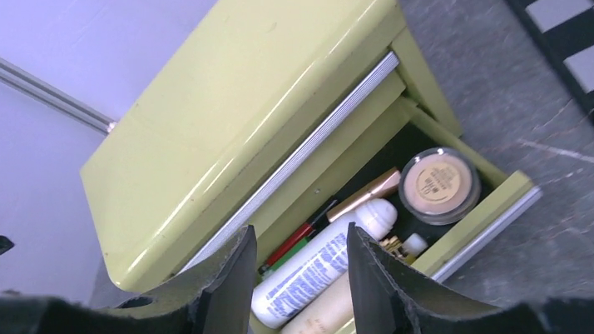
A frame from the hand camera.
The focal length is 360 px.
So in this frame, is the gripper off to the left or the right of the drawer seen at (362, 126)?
Left
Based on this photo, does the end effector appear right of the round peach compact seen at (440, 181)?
Nope
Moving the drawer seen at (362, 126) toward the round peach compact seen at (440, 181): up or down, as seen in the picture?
Down
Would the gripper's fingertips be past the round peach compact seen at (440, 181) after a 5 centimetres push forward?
Nope
